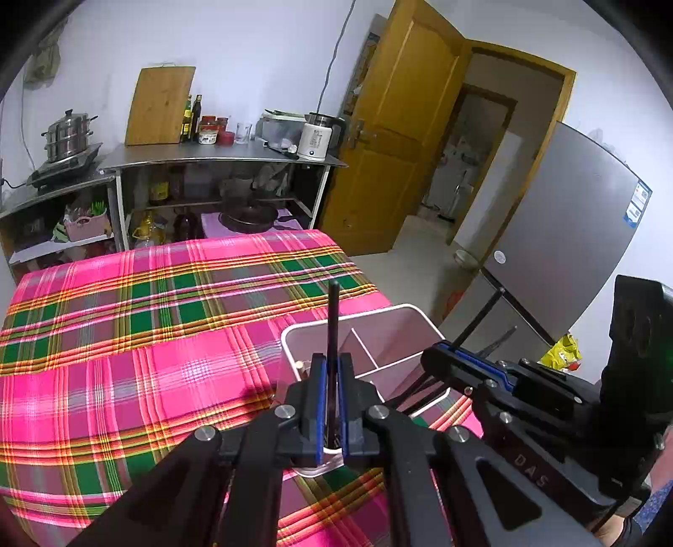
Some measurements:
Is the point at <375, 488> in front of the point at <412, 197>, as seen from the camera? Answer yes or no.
Yes.

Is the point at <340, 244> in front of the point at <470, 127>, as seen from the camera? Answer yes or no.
Yes.

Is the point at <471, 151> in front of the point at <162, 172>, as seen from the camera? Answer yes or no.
No.

